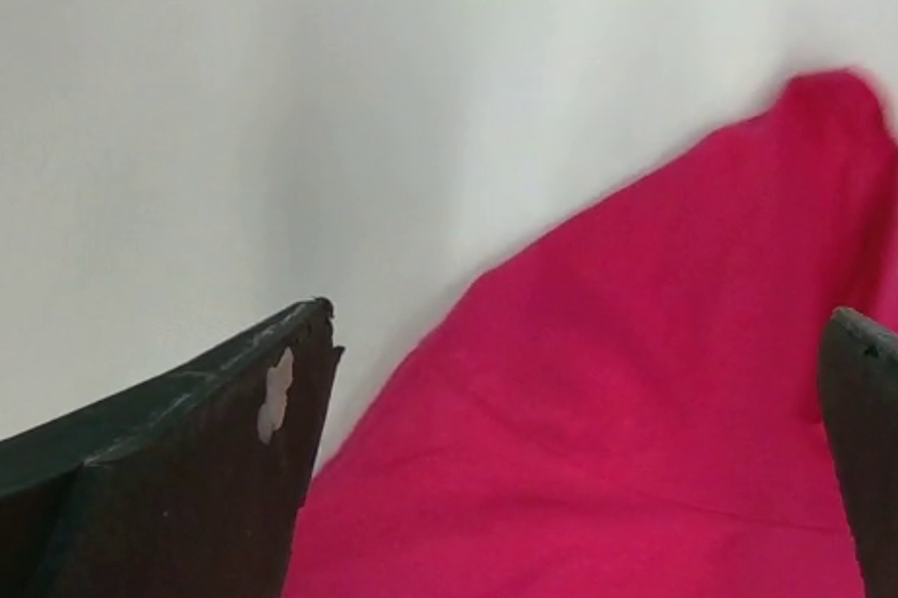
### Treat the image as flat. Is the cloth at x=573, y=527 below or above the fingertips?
below

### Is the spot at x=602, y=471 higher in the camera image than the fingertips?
no

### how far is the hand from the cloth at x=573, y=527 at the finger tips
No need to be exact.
0.16 metres

